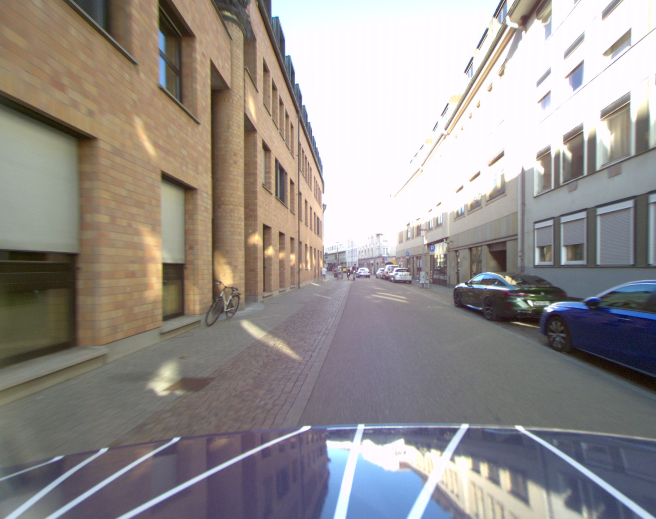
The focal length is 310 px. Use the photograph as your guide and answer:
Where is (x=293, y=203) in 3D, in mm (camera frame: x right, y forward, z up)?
(-2174, 21498, 3755)

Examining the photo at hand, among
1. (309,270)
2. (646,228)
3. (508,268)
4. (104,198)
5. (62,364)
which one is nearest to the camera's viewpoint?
(62,364)

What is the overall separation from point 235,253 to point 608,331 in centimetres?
980

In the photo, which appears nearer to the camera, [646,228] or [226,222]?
[646,228]

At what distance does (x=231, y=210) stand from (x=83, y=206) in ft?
18.4

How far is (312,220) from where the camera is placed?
30508mm

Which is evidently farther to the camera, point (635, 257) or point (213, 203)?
point (213, 203)

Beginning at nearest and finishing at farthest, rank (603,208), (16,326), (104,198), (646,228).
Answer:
1. (16,326)
2. (104,198)
3. (646,228)
4. (603,208)

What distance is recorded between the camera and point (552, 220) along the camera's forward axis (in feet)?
32.7

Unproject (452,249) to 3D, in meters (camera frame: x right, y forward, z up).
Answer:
(9.45, 22.14, 0.71)

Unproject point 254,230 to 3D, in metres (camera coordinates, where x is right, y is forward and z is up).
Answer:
(-2.97, 13.27, 1.18)

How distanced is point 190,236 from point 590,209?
11.0 meters

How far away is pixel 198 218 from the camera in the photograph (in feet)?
26.8

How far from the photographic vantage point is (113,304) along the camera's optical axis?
5.38 metres

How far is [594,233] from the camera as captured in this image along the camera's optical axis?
8035 mm

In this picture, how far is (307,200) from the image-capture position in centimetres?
2700

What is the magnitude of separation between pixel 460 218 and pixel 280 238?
12.2 m

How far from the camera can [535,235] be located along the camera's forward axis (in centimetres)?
1096

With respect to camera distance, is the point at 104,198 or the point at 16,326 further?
the point at 104,198

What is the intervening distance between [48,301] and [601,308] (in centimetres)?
823

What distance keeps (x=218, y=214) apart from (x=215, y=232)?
60 centimetres

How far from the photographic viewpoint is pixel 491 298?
811cm

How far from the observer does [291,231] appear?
2002 centimetres
